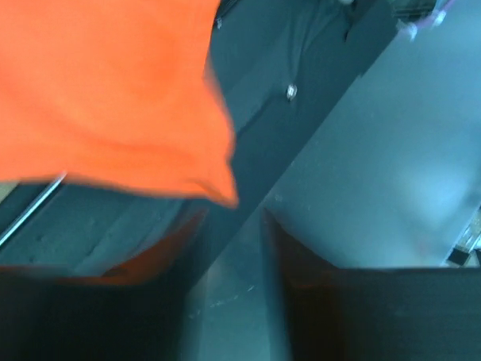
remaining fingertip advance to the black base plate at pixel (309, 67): 147 millimetres.
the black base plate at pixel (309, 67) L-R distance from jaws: Right 57 millimetres.
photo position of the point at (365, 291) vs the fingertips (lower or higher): Lower.
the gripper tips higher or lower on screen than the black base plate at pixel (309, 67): Lower.
